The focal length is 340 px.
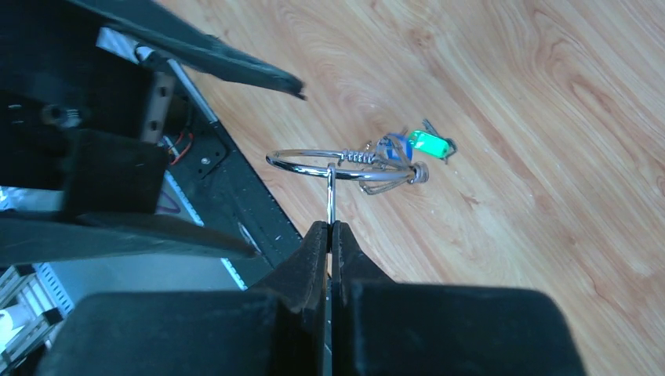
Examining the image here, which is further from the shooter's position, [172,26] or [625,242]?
[625,242]

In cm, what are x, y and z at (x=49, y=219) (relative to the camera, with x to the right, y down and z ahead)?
(-11.1, 1.3, 13.3)

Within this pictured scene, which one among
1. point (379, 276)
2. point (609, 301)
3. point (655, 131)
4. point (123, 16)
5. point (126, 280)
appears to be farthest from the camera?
point (126, 280)

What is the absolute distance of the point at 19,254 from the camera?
0.125 m

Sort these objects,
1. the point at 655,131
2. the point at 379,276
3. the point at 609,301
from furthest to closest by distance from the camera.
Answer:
the point at 609,301 > the point at 655,131 > the point at 379,276

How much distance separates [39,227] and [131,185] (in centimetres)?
5.2

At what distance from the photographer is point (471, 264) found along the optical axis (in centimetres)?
39.8

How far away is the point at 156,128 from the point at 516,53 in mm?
362

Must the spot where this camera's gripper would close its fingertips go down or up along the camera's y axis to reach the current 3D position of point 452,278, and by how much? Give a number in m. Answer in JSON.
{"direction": "down", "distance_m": 0.094}

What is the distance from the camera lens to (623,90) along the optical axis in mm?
334

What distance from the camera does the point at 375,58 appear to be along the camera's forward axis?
408mm

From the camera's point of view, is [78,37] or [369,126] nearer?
[78,37]

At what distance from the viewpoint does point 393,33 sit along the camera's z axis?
1.306ft

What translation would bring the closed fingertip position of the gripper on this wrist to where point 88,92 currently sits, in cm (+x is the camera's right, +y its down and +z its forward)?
(-10.8, -6.2, 0.8)

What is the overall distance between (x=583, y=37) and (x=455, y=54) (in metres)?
0.123

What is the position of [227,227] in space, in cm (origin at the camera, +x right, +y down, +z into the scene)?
(-14.9, 6.1, 49.4)

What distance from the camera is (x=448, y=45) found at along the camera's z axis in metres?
0.380

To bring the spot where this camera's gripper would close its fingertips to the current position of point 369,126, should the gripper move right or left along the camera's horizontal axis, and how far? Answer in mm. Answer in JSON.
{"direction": "right", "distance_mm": 56}

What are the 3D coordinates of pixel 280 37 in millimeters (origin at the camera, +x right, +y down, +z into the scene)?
(-65, -197, 444)

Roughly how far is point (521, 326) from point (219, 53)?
0.474 feet

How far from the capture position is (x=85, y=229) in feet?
0.439

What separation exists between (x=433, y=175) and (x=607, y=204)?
0.584 ft

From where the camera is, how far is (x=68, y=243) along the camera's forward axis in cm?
13.2

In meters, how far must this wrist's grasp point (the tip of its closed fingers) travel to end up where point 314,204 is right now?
0.304

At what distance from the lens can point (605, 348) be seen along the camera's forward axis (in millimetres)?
363

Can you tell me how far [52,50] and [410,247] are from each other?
0.378 m

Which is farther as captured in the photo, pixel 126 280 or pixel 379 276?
pixel 126 280
